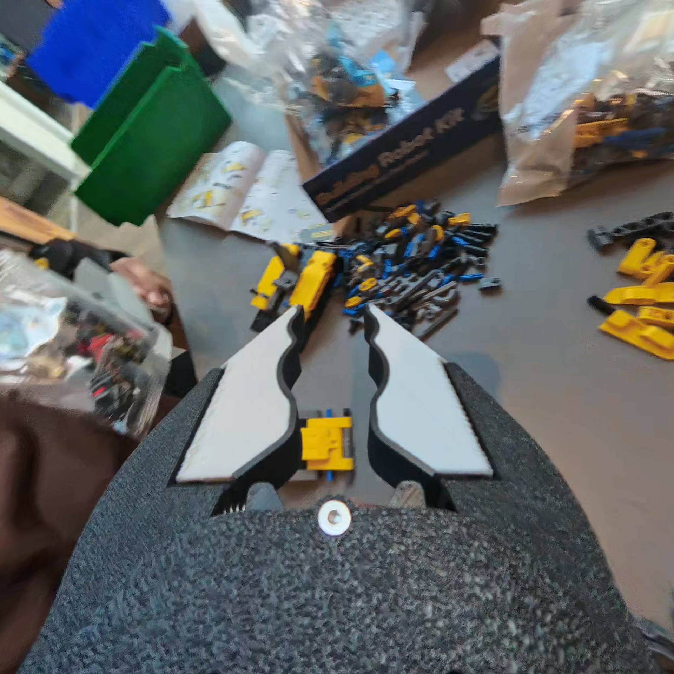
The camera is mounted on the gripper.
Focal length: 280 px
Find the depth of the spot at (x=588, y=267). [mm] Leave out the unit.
195
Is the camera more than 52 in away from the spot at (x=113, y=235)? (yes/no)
yes
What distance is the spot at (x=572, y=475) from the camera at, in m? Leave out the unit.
0.167
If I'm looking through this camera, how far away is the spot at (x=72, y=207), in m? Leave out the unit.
2.961
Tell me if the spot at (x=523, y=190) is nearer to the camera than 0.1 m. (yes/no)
no
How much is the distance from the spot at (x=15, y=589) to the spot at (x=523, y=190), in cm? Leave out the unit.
53.7
